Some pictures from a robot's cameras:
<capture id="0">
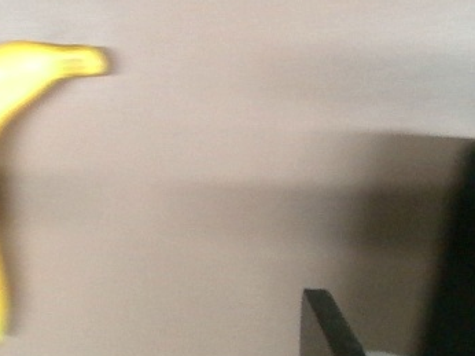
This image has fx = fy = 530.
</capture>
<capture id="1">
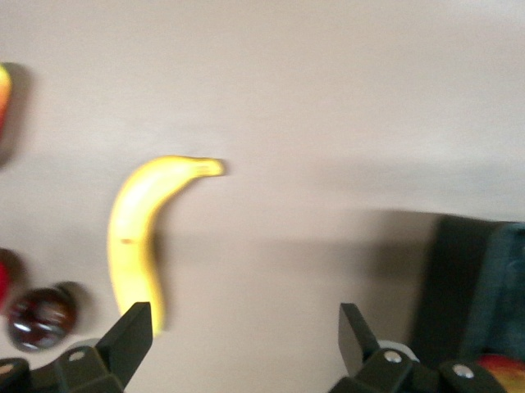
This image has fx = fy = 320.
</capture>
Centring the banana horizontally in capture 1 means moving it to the right.
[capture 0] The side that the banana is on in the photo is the left.
